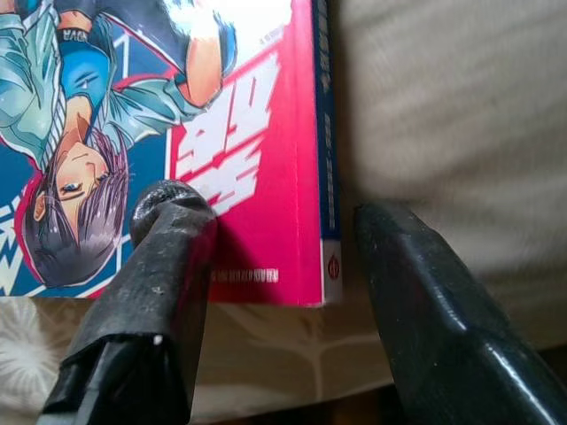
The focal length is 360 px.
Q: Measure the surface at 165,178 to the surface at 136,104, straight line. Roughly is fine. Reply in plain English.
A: Roughly 3 centimeters in a straight line.
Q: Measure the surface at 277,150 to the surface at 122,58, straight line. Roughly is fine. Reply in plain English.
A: Roughly 7 centimeters in a straight line.
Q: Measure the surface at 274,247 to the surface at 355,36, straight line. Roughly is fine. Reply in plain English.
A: Roughly 6 centimeters in a straight line.
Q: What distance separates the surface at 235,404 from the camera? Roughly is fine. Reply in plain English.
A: Close to 14 centimeters.
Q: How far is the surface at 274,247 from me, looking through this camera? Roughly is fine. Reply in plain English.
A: Approximately 10 centimeters.
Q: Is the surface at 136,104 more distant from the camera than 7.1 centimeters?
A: Yes
